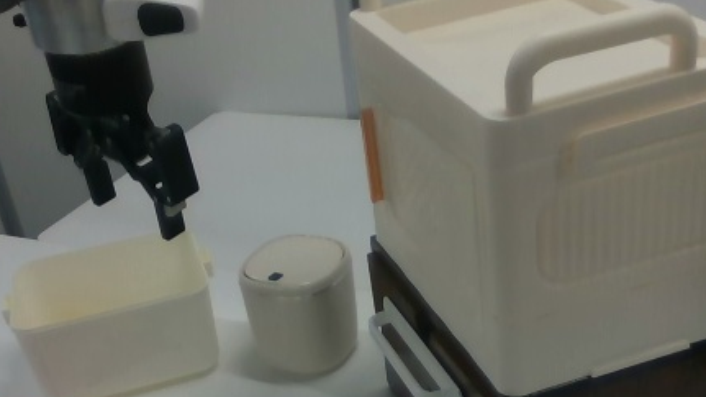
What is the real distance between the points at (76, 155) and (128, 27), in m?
0.17
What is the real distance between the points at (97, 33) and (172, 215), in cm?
16.1
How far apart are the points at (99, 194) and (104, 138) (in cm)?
9.7
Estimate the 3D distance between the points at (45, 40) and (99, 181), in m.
0.17
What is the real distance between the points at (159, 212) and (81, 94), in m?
0.11
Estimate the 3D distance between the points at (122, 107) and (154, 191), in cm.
7.2
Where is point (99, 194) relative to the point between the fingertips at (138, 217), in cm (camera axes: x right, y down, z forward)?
-3.7, -2.2, 1.3
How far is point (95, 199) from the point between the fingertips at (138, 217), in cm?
4.5
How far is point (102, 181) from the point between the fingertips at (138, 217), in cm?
4.8
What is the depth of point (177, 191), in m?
0.79
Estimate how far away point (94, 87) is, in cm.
74.3
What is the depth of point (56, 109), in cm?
82.8
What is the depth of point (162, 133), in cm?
76.2
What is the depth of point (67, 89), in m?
0.75
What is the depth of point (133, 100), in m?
0.76
